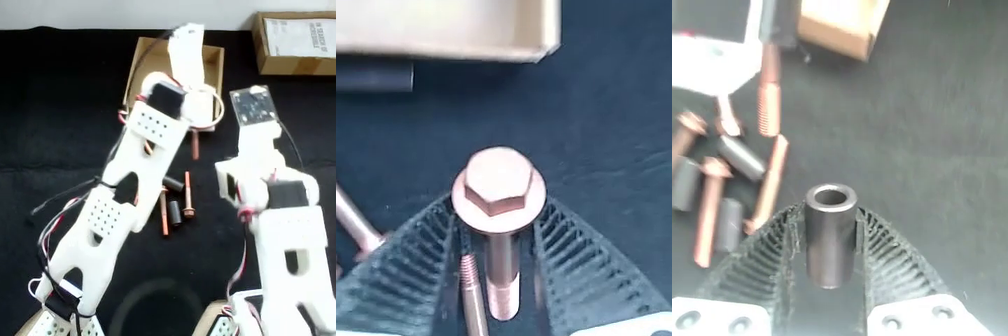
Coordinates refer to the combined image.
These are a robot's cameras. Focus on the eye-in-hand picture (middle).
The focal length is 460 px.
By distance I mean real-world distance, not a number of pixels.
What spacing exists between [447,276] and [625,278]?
0.037m

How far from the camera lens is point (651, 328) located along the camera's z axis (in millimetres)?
80

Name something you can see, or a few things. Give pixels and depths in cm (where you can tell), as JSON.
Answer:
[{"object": "copper bolt", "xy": [498, 202], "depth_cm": 11.0}, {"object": "stray sleeve", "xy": [370, 76], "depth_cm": 19.6}, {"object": "cardboard box", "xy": [425, 49]}]

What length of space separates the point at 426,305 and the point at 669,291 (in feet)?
0.611

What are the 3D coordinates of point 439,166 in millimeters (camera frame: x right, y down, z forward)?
(-29, -1, 211)

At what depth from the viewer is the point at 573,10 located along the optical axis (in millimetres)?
211

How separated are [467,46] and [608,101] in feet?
0.240

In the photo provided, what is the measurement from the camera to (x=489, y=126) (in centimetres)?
21.2

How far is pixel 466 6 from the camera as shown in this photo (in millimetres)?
199

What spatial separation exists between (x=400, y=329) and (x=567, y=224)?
0.148ft

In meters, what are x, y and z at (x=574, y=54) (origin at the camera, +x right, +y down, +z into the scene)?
(0.033, -0.054, 0.214)

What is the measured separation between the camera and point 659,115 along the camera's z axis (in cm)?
22.6

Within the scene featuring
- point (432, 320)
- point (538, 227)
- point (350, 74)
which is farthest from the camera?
point (350, 74)

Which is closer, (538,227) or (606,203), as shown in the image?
(538,227)

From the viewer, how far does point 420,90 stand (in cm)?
20.4

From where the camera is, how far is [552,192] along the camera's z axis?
0.728ft

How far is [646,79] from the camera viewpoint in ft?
0.728

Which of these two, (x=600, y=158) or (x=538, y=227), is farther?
(x=600, y=158)
